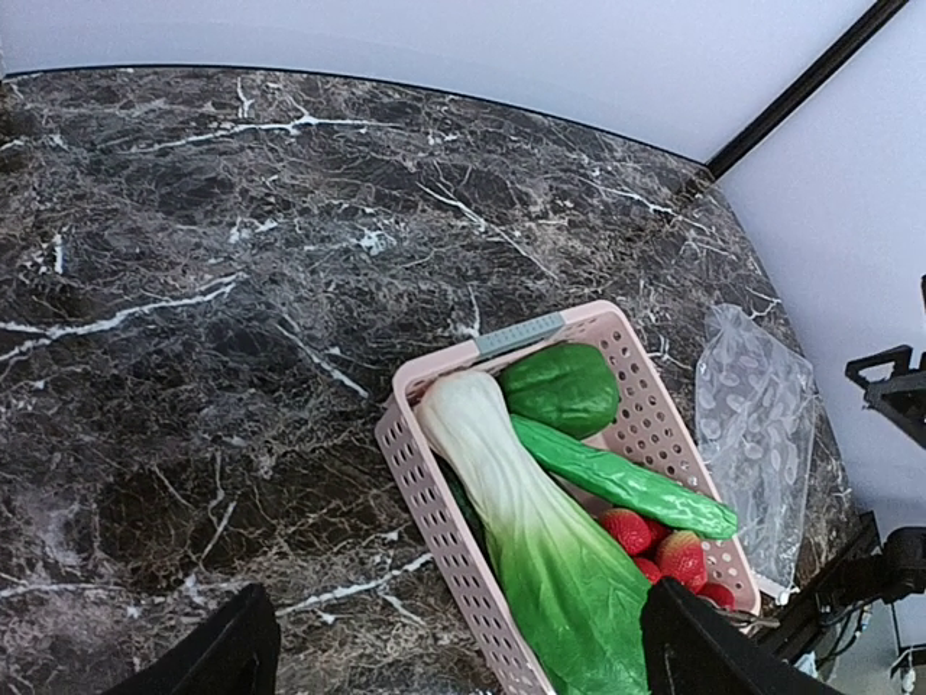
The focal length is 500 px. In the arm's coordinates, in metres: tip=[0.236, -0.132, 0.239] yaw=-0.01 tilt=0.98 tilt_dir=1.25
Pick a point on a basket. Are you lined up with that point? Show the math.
Basket: pixel (651, 435)
Where the gripper would land, going straight down: (306, 595)
Error right in the picture ≈ 0.255 m
Error up in the picture ≈ 0.122 m
Picture right, in the arm's axes = (cos(yaw), sin(yaw)) = (cos(-0.01), sin(-0.01)) = (1.000, -0.010)
Picture up, in the arm's axes = (-sin(yaw), cos(yaw)) = (0.010, 1.000)
Move = error right · picture right + error up · picture up = 0.255 · (1.000, -0.010) + 0.122 · (0.010, 1.000) = (0.256, 0.119) m
Goal = tip + move = (0.236, -0.132) + (0.256, 0.119) = (0.492, -0.013) m
Distance to move = √(0.256² + 0.119²) = 0.282 m
Lined up (within 0.02 m)? 0.282 ≥ 0.02, so no
